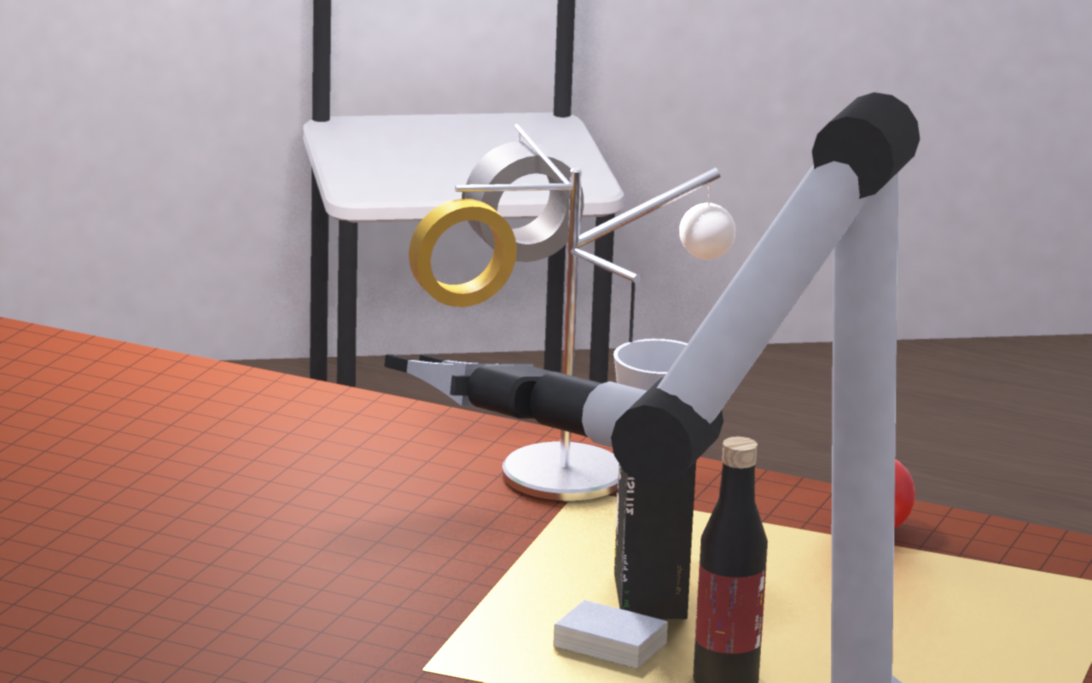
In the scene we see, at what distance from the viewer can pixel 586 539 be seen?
10.842 feet

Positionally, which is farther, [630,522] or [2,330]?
[2,330]

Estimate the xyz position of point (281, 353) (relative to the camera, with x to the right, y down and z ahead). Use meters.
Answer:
(-0.435, 0.019, 5.507)

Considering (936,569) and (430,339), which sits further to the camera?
(430,339)

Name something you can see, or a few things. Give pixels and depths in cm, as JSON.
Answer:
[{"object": "box", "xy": [610, 633], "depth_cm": 306.0}]

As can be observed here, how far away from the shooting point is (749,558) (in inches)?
116.67

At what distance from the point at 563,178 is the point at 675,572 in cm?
45.0

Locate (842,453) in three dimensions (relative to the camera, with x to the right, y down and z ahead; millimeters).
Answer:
(229, 87, 2590)

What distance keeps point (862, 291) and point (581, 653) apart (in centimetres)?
65.8

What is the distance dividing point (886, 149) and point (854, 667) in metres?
0.432

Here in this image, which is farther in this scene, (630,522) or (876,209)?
(630,522)

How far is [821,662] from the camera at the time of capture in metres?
3.074

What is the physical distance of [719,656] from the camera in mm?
2998

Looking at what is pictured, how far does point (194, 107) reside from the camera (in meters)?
5.328

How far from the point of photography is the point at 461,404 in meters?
2.628

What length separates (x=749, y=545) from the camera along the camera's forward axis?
2.961 metres

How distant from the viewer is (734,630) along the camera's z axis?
2.986 m

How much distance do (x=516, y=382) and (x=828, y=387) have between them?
2.937 meters
